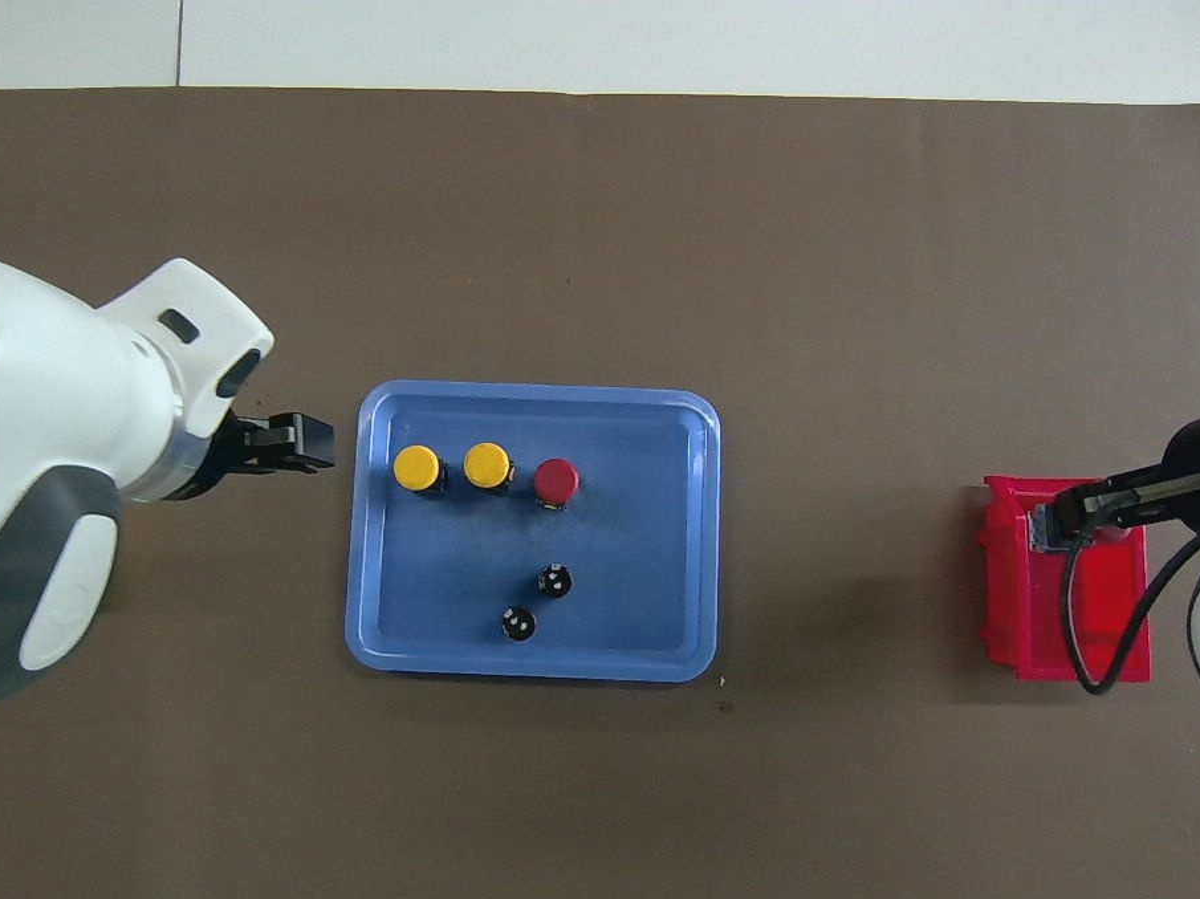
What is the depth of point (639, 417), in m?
0.852
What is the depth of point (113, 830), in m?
0.813
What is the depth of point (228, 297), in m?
0.470
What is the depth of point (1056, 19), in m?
0.911
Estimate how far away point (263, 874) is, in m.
0.815
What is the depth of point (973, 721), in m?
0.833
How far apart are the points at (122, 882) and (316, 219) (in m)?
0.636
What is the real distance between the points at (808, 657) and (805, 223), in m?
0.417
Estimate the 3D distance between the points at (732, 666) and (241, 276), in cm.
59.8
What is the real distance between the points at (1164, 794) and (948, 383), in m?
0.418
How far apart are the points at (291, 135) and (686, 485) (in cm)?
51.4
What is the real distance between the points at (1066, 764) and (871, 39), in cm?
72.1
